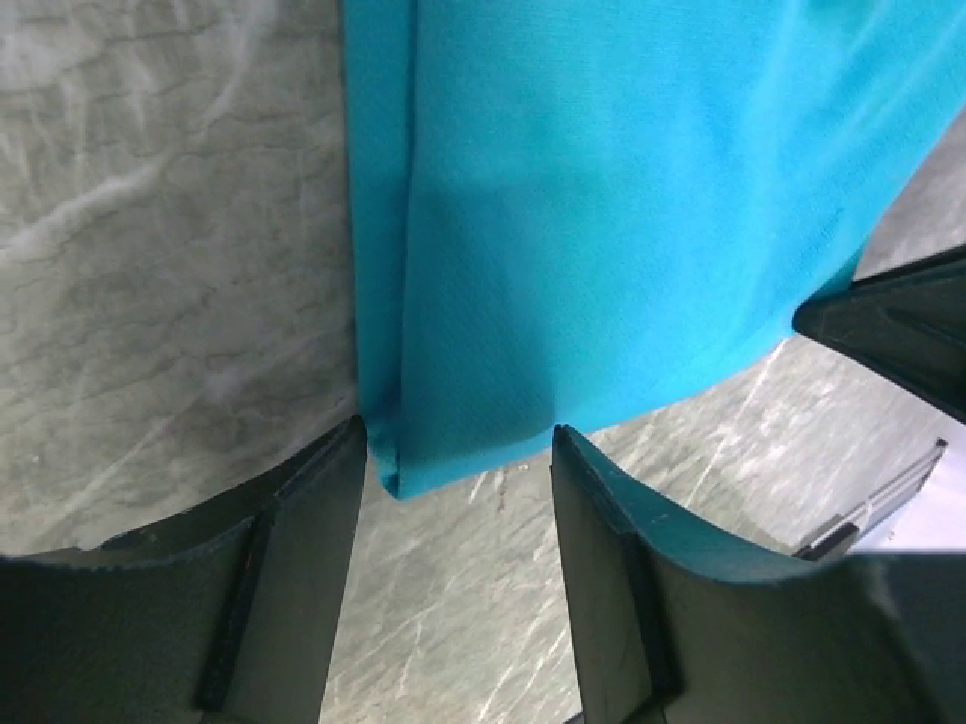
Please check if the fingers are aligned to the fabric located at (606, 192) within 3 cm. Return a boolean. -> False
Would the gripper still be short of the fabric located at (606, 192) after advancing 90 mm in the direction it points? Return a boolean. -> False
